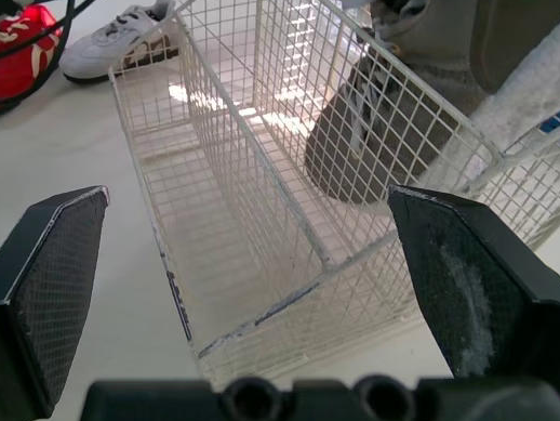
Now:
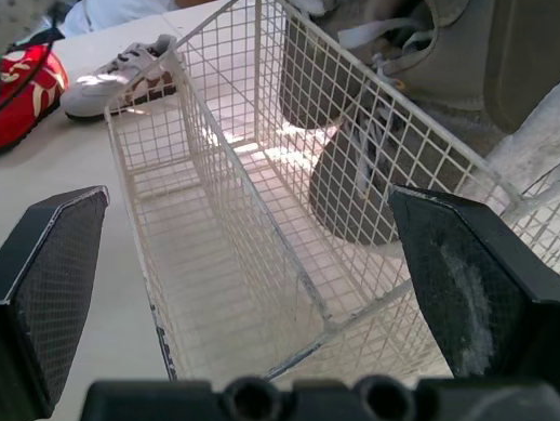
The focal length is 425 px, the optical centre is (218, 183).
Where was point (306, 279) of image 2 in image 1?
[307, 227]
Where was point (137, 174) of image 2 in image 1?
[139, 136]
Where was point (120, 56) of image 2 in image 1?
[118, 19]
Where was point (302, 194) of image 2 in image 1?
[298, 157]
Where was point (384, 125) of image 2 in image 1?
[380, 88]
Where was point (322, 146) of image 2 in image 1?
[320, 110]
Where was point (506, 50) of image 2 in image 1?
[492, 14]
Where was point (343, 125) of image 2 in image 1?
[341, 89]
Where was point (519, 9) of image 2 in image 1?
out of view
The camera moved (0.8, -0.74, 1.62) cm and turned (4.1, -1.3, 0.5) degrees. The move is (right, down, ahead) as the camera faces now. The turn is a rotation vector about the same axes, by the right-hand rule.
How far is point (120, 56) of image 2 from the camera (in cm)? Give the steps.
In image 1: (118, 19)
Lens distortion: small
Corrected for the turn = (118, 19) rotated by (-4.1, 1.3, -0.5) degrees = (129, 55)
Disparity in x = 129 − 120 = 9 px, too small to triangulate
Estimated depth ≈ 49.5 cm
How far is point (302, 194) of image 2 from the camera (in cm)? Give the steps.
In image 1: (298, 157)
Lens distortion: small
Corrected for the turn = (298, 157) rotated by (-4.1, 1.3, -0.5) degrees = (308, 187)
Disparity in y = 187 − 194 = -7 px, too small to triangulate
Estimated depth ≈ 38.9 cm
